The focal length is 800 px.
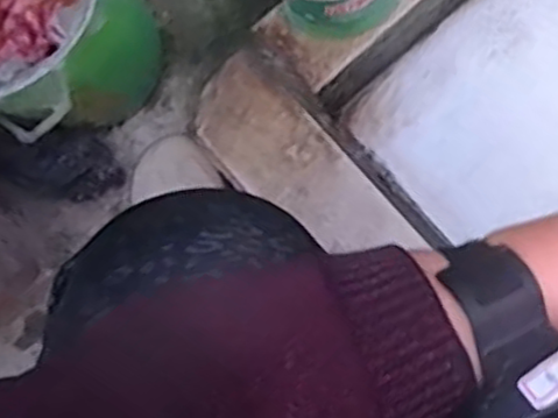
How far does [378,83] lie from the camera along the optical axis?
0.87 metres

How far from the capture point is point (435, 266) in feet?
1.17

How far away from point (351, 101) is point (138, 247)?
509mm

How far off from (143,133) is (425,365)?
626 mm

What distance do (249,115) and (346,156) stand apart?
0.340 ft

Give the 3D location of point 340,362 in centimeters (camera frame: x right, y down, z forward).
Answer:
(2.5, 5.9, 31.5)

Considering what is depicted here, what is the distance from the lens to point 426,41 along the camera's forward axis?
2.821 ft

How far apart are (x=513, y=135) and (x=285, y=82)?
0.27 m

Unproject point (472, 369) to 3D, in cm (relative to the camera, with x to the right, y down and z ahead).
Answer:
(7.9, 6.5, 32.3)

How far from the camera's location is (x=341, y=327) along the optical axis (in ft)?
1.05

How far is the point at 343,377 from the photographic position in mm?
315

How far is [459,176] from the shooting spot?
0.86 meters

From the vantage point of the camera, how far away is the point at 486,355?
0.33 meters

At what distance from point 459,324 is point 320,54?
0.49 meters

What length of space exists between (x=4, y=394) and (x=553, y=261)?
0.707 ft

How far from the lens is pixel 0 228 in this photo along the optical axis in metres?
0.81

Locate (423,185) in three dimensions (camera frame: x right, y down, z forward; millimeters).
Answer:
(159, -25, 863)

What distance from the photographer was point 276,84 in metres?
0.77
